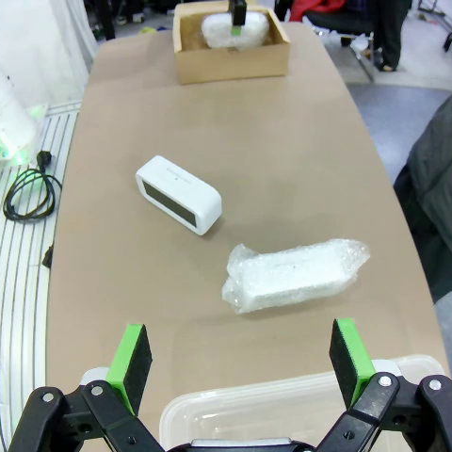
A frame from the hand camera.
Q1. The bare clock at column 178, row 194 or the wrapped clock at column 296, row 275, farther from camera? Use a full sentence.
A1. Of the two, the bare clock at column 178, row 194 and the wrapped clock at column 296, row 275, the farther is the bare clock.

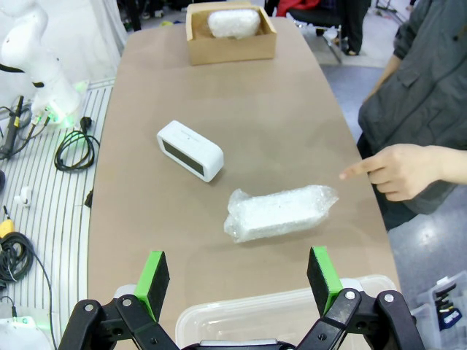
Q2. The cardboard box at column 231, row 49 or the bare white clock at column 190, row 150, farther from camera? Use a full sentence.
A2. Of the two, the cardboard box at column 231, row 49 and the bare white clock at column 190, row 150, the farther is the cardboard box.

